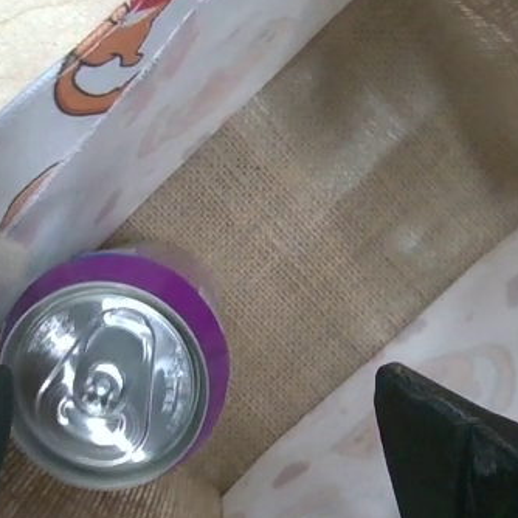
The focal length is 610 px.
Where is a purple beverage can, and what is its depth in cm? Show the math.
Pixel: (113, 345)
Edge pixels: (95, 251), (138, 485)
Size in pixels = √((138 - 95)² + (485 - 251)²) = 238 px
True size ≈ 6.0 cm
Depth = focal length × true size / size in pixels = 610 × 6.0 / 238 = 15.4 cm
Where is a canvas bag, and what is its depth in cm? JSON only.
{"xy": [503, 65], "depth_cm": 24.4}
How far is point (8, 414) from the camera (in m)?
0.146
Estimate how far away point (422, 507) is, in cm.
11.9
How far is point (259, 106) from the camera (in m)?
0.252
